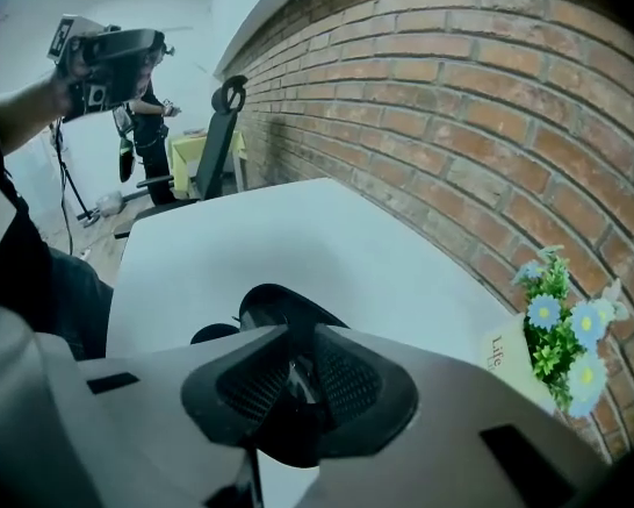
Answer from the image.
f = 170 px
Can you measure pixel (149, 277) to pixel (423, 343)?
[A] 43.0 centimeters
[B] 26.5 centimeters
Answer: A
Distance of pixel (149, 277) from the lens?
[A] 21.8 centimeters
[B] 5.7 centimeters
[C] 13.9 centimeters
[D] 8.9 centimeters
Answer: A
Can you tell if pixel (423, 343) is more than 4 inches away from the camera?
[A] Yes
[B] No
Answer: A
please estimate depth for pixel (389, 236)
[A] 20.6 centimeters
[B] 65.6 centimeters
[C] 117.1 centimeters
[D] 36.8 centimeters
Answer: D
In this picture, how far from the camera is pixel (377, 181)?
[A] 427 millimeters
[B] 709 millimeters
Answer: A
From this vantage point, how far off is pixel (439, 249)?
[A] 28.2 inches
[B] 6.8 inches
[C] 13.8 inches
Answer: C
